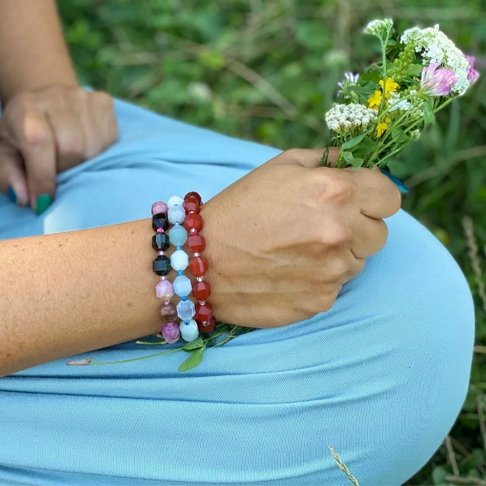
> Say the depth of the spot at pixel (272,345).
A. 74.9 cm
B. 42.5 cm
C. 132.1 cm
B. 42.5 cm
> Looking at this photo, what's the depth of the pink and black beaded bracelet seen at (163,271)?
A. 59.4 cm
B. 40.1 cm
B. 40.1 cm
> please estimate depth for the red beaded bracelet seen at (198,262)
A. 39.9 cm
B. 23.8 cm
A. 39.9 cm
> Tell me the distance from the viewpoint to the spot at pixel (310,381).
A. 9.6 cm
B. 4.6 cm
C. 42.3 cm
D. 20.1 cm
C. 42.3 cm
> I'd like the distance from the camera to the wildflower bouquet.
A. 25.6 cm
B. 84.6 cm
C. 56.8 cm
D. 38.2 cm
D. 38.2 cm
> How far are the wildflower bouquet seen at (396,94) and the red beaded bracelet seen at (198,262) from each other?
A. 23.6 cm
B. 3.1 cm
C. 6.1 cm
D. 12.0 cm
D. 12.0 cm
> So how far is the spot at pixel (272,345) from the pink and black beaded bracelet seen at (163,271)?
A. 12.5 cm
B. 6.9 cm
B. 6.9 cm
> What depth does the camera see the spot at pixel (365,143) at?
A. 38.6 cm
B. 22.3 cm
A. 38.6 cm
